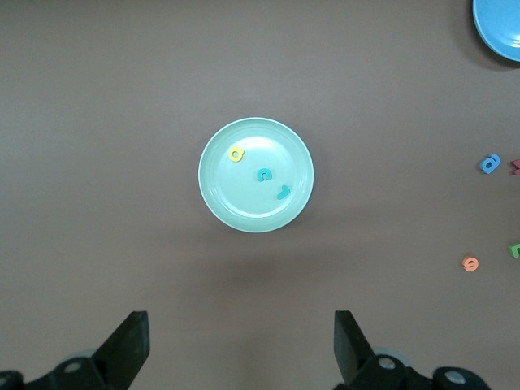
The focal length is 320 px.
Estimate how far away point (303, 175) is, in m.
0.544
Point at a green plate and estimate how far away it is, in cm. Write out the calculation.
Position in the image: (255, 166)
Endpoints: (198, 175), (313, 175)
Span in pixels = 313 - 198 = 115 px
True span ~ 19.5 cm
Distance = focal length * true span / span in pixels = 320 * 19.5 / 115 = 54.3 cm
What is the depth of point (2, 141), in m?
0.560
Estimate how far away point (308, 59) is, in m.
0.533
